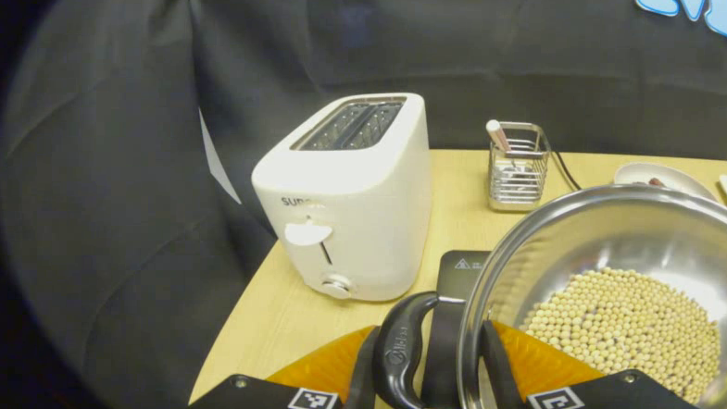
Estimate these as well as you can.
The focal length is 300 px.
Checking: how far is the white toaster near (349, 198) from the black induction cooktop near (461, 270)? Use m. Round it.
Close to 0.14 meters.

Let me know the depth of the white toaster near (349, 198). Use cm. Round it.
I'd say 21 centimeters.

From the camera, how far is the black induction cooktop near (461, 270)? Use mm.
It's roughly 271 millimeters from the lens.

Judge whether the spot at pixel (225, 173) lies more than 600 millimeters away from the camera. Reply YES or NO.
YES

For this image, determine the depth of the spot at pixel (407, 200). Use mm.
The depth is 273 millimeters.

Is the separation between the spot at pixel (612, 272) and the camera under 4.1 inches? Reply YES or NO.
NO

